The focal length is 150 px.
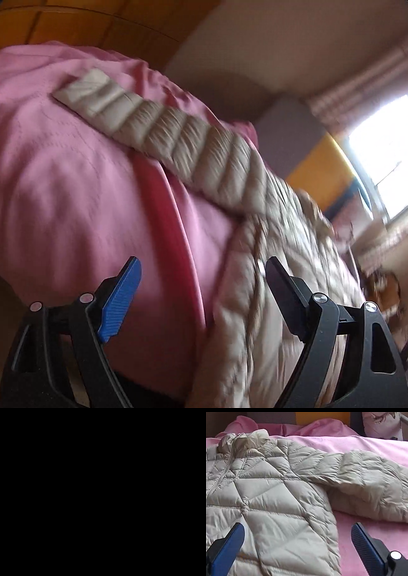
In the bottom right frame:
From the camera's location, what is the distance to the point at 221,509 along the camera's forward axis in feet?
0.80

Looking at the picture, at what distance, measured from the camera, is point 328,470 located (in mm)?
294

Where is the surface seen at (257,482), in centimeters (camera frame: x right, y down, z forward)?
(-9.7, -2.2, 28.1)

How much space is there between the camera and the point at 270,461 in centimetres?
34.3

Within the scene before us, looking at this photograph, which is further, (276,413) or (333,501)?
(276,413)

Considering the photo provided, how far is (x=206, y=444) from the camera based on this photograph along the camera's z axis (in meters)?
0.57

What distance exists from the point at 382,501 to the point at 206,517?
321 millimetres

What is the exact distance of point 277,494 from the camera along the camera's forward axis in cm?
26.1

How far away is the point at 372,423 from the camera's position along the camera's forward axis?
2.734ft

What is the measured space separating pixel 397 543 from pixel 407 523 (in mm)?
48

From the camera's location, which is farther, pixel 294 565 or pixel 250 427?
pixel 250 427

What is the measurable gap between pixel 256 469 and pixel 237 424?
78.5 cm

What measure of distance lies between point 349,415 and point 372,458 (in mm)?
803

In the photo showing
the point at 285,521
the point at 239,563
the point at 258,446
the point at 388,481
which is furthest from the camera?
the point at 258,446

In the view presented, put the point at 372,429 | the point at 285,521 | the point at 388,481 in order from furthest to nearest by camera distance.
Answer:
the point at 372,429 → the point at 388,481 → the point at 285,521

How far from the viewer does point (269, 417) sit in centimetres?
97.7

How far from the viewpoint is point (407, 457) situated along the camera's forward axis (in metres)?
0.39

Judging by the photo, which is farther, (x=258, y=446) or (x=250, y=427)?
(x=250, y=427)

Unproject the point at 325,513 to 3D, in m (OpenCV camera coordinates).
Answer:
(0.031, 0.032, 0.244)

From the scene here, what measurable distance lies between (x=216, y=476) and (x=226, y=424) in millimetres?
1375

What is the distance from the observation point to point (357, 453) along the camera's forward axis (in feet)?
1.02

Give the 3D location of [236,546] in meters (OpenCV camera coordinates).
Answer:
(-0.051, 0.039, 0.096)

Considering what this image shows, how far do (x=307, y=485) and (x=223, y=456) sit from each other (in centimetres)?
28.9
